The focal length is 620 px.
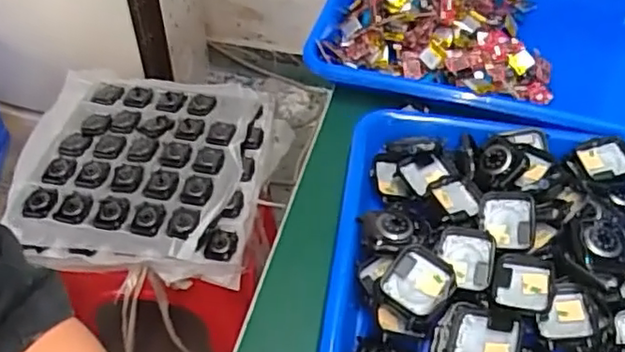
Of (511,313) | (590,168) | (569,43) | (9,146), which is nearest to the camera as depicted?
(511,313)

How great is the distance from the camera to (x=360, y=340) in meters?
0.393

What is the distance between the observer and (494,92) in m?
0.515

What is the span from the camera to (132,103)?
94.7cm

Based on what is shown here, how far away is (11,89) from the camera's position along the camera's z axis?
1.438 metres

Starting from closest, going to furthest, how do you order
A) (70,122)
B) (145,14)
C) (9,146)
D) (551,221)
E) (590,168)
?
(551,221) < (590,168) < (70,122) < (145,14) < (9,146)

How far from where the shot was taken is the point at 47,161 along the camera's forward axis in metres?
0.868

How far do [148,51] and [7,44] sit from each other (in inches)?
12.26

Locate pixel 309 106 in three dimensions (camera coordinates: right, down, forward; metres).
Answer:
(-0.007, -0.176, 1.578)

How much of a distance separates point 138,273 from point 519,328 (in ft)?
1.773

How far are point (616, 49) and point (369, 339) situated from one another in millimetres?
445

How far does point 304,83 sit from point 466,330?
1265mm

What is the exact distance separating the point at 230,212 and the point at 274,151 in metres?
0.159

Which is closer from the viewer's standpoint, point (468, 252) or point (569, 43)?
point (468, 252)

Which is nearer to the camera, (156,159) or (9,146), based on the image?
(156,159)

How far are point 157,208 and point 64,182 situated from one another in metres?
0.134

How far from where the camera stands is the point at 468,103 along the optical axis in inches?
20.10

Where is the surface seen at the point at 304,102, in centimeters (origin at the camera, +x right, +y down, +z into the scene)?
(-2.1, -18.6, 158.4)

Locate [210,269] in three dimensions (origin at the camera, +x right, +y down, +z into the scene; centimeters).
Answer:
(-12.6, 11.6, 78.2)

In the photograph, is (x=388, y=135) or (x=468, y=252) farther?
(x=388, y=135)

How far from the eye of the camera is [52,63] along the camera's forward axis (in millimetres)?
1356

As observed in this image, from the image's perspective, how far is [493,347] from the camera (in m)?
0.373

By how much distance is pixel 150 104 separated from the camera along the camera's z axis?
944 millimetres
